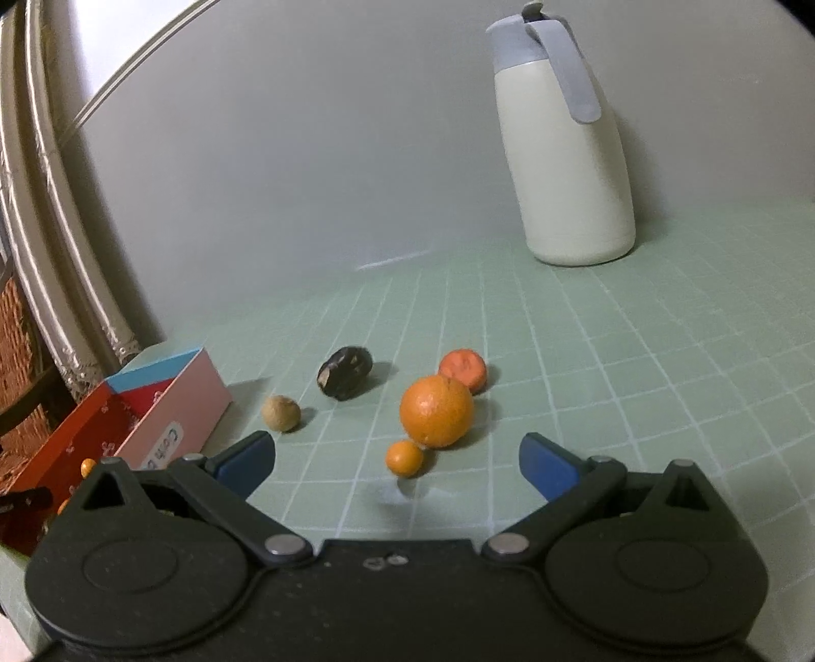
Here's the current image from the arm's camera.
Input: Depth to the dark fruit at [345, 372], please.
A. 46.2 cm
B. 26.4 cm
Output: B
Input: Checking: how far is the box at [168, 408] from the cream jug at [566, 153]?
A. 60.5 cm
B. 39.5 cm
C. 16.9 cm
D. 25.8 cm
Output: B
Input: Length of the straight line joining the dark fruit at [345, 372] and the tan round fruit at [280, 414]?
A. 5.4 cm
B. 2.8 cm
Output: A
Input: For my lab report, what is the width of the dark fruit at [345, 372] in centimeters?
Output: 3.0 cm.
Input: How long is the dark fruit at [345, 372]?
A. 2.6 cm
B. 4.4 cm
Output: B
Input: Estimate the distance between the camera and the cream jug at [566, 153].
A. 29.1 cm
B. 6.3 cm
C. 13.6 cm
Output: A
